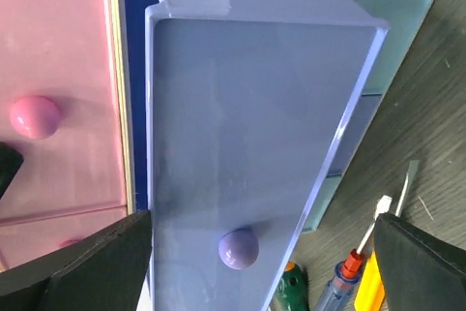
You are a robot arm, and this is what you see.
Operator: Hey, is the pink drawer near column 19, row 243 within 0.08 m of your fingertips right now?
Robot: no
